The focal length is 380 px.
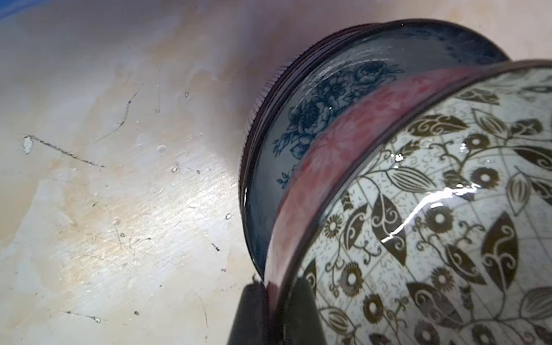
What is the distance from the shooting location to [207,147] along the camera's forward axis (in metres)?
0.196

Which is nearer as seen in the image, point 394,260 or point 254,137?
point 254,137

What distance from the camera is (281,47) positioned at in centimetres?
19.1

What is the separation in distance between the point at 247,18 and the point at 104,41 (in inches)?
2.68

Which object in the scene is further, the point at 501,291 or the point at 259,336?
the point at 501,291

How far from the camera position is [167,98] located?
181 mm

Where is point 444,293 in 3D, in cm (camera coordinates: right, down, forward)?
(6.5, 4.2, 15.6)

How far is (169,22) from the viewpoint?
0.552 ft

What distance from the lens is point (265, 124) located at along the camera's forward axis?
5.16 inches

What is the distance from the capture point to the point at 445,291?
0.513 ft

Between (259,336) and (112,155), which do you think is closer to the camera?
(259,336)

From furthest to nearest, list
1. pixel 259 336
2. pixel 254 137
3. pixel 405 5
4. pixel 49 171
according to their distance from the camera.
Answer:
pixel 405 5 → pixel 49 171 → pixel 254 137 → pixel 259 336

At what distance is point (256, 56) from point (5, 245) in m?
0.144

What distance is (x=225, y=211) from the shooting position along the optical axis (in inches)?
8.36

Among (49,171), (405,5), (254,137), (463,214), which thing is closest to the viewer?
(254,137)

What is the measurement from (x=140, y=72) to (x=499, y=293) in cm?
17.1

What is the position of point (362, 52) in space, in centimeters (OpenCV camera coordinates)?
(3.0, -3.9, 12.6)

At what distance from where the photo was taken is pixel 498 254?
0.500 ft

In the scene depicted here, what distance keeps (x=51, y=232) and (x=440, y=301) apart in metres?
0.172

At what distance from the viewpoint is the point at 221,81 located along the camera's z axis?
0.613ft

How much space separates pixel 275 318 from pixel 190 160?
4.81 inches

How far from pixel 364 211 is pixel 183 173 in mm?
97

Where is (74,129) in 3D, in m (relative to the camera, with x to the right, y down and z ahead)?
(-0.093, -0.019, 0.171)
